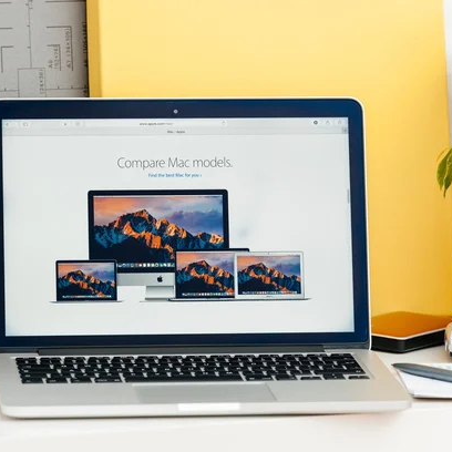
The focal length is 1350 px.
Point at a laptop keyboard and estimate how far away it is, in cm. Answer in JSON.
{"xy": [188, 367], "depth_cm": 105.1}
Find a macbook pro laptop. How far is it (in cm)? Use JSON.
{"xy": [162, 215], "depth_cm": 111.5}
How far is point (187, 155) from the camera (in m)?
1.122
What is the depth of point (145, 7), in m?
1.191
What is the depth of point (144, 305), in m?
1.108
